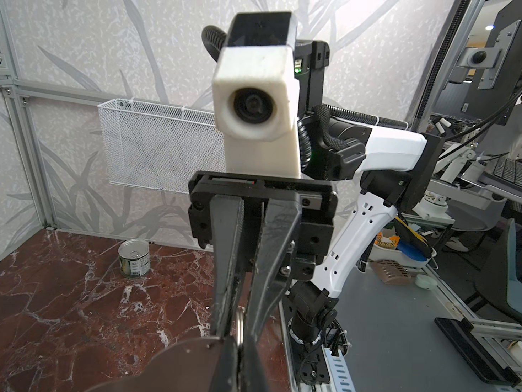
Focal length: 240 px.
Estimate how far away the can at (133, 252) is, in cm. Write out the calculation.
True span ≈ 9.4 cm
Opposite edges: (132, 239), (136, 277)
Span in pixels = √((136 − 132)² + (277 − 239)²) = 38 px
Distance from the camera = focal length × true span / span in pixels = 240 × 9.4 / 38 = 59.4 cm
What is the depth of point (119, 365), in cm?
44.5
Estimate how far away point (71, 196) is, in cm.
75.5
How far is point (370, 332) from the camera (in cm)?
59.2
